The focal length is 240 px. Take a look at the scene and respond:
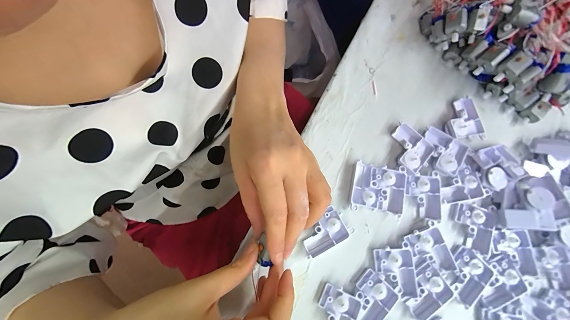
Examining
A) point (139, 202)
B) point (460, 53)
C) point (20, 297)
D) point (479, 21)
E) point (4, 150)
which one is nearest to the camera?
point (4, 150)

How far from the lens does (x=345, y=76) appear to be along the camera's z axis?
0.291m

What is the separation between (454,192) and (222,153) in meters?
0.306

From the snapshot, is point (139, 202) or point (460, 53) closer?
point (460, 53)

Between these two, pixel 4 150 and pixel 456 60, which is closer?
pixel 4 150

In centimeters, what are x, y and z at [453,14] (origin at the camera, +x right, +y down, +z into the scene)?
(18.2, -15.7, 26.4)

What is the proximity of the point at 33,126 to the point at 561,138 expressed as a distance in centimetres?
48.7

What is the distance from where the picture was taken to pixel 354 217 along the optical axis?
255 mm

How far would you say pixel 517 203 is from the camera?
249 mm

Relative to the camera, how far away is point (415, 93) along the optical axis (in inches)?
11.57

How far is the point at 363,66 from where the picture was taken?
0.296 meters

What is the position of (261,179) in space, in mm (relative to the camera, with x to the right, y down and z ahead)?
(-18, 15, 185)

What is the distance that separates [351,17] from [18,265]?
38.76 inches

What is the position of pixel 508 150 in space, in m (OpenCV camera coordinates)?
(0.251, -0.010, 0.273)

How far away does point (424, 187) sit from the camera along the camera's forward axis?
0.827ft

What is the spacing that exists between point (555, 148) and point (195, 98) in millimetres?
391

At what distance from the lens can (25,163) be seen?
0.595 ft

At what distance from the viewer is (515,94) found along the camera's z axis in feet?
0.890

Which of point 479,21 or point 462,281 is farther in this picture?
point 479,21

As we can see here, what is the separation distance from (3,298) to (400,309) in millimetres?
363

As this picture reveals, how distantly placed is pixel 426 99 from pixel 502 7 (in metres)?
0.113

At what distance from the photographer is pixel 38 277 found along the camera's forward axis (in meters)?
0.227

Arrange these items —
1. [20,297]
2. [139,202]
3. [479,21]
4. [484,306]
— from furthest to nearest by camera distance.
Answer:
1. [139,202]
2. [479,21]
3. [484,306]
4. [20,297]
